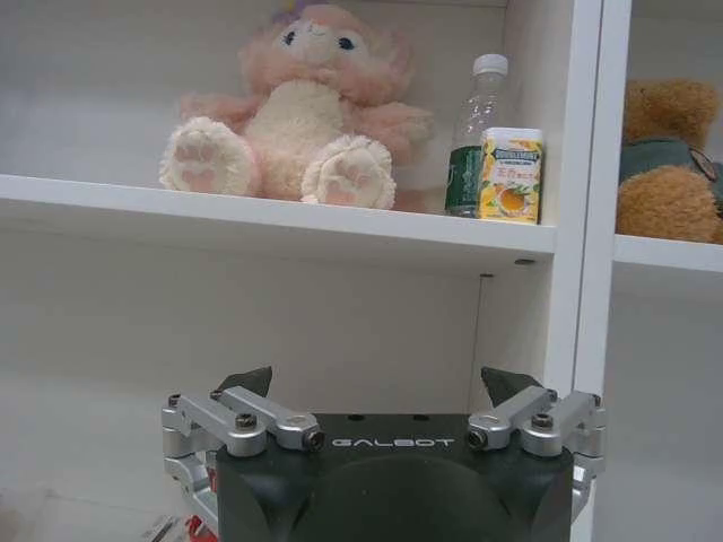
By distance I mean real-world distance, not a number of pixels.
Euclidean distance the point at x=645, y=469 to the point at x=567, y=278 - 35.4 cm
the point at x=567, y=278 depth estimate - 28.8 cm
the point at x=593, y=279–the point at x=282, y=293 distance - 35.2 cm
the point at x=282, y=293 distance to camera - 54.0 cm
